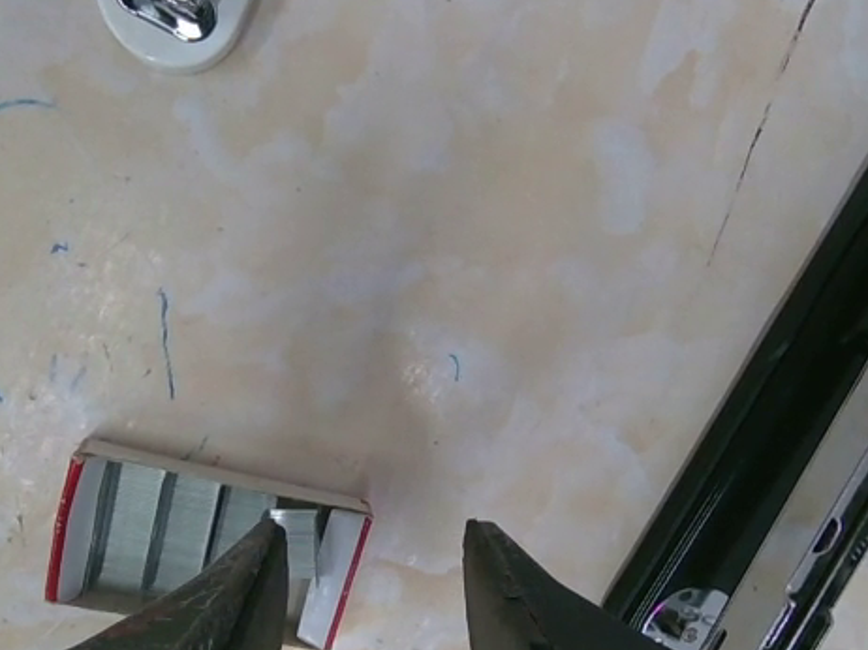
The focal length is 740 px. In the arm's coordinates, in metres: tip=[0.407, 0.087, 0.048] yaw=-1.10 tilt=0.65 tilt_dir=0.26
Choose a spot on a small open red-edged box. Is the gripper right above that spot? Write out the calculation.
Small open red-edged box: pixel (342, 581)
Going straight down, the gripper lands at: (360, 484)
Offset right in the image ≈ -0.004 m
Offset up in the image ≈ -0.026 m
Image right, in the arm's axes = (cos(yaw), sin(yaw)) = (cos(-1.10), sin(-1.10)) = (0.454, -0.891)
Image up, in the arm's axes = (-sin(yaw), cos(yaw)) = (0.891, 0.454)
Move = offset right · image right + offset up · image up = -0.004 · (0.454, -0.891) + (-0.026) · (0.891, 0.454) = (-0.025, -0.008) m
New position = tip + move = (0.407, 0.087) + (-0.025, -0.008) = (0.382, 0.079) m
Distance to move = √((-0.025)² + (-0.008)²) = 0.026 m
Lined up (within 0.02 m)? 0.026 ≥ 0.02, so no
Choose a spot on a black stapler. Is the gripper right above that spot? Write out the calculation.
Black stapler: pixel (850, 371)
Going straight down, the gripper lands at: (360, 484)
Offset right in the image ≈ 0.116 m
Offset up in the image ≈ 0.030 m
Image right, in the arm's axes = (cos(yaw), sin(yaw)) = (cos(-1.10), sin(-1.10)) = (0.454, -0.891)
Image up, in the arm's axes = (-sin(yaw), cos(yaw)) = (0.891, 0.454)
Move = offset right · image right + offset up · image up = 0.116 · (0.454, -0.891) + 0.030 · (0.891, 0.454) = (0.079, -0.090) m
New position = tip + move = (0.407, 0.087) + (0.079, -0.090) = (0.486, -0.003) m
Distance to move = √(0.079² + (-0.090)²) = 0.120 m
Lined up (within 0.02 m)? 0.120 ≥ 0.02, so no
